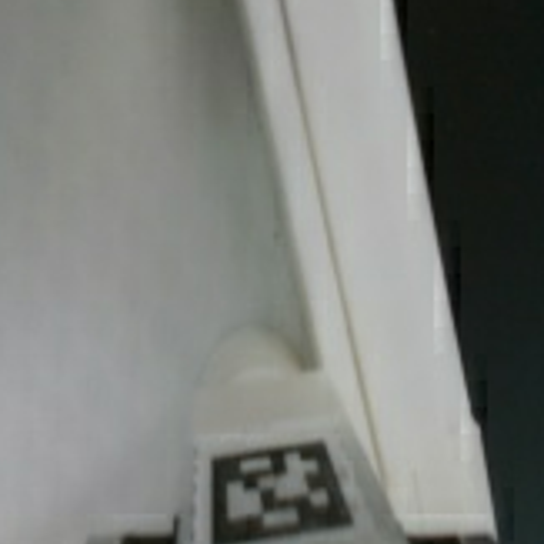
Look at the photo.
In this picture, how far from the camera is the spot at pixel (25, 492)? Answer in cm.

13.6 centimeters

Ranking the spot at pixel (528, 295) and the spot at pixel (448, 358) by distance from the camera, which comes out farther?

the spot at pixel (528, 295)

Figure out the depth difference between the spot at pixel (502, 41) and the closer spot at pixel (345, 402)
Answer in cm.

2.5 centimeters

